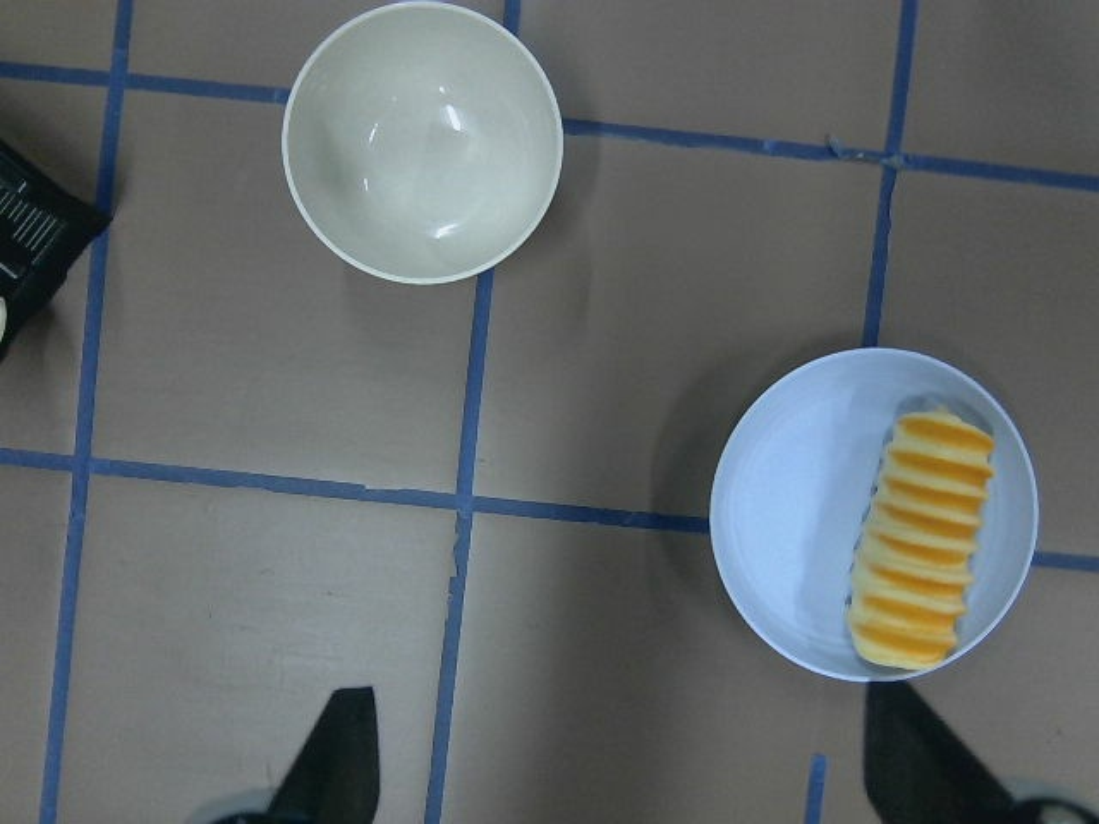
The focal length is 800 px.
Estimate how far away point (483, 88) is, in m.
0.461
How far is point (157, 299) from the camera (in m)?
0.493
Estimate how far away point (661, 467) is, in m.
0.500
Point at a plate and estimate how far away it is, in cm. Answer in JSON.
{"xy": [799, 462], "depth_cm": 49.8}
